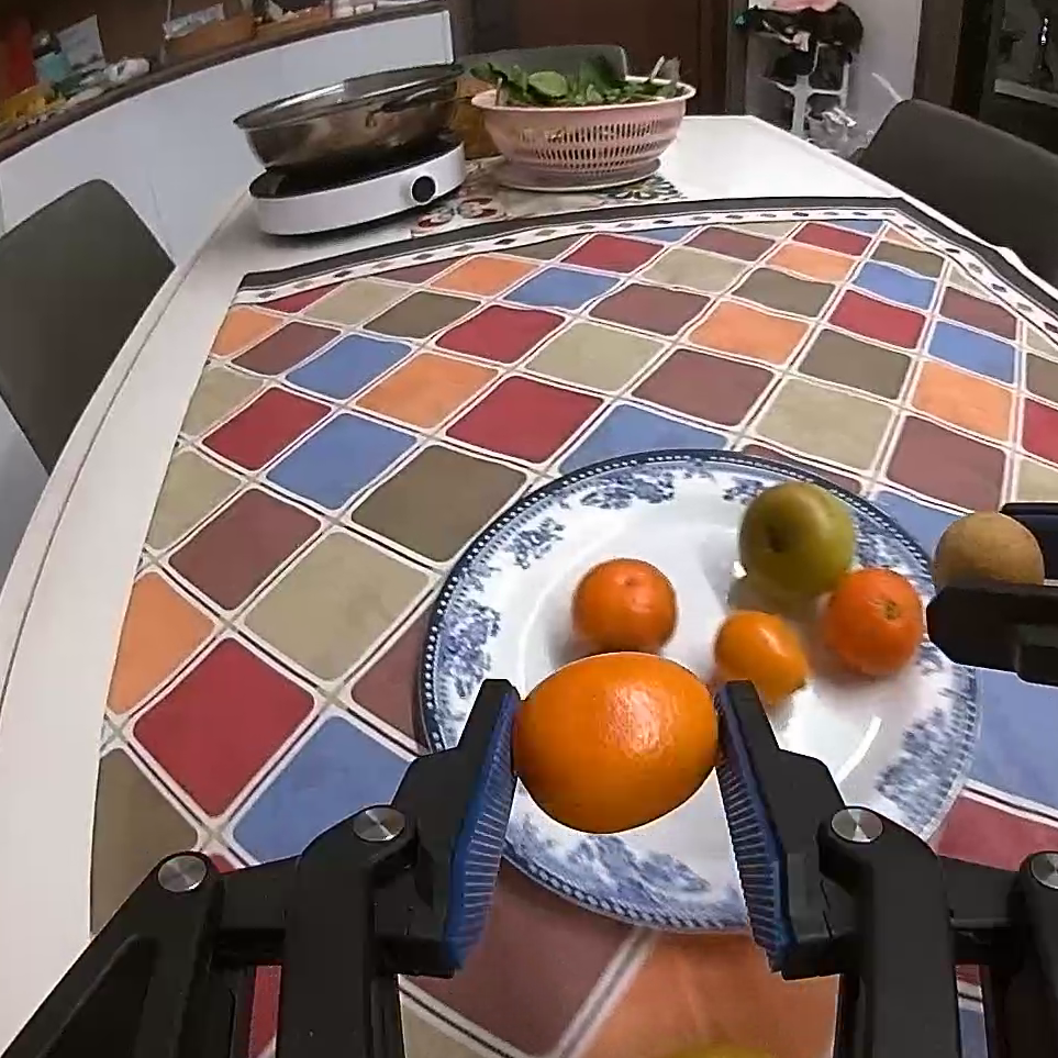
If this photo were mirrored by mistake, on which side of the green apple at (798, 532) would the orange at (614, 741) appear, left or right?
right
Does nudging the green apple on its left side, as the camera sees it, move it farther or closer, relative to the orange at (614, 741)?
farther
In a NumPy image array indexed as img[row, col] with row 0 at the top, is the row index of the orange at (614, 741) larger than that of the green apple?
yes
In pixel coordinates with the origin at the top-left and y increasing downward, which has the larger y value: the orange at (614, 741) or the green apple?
the orange
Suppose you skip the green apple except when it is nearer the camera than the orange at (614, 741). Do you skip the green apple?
yes
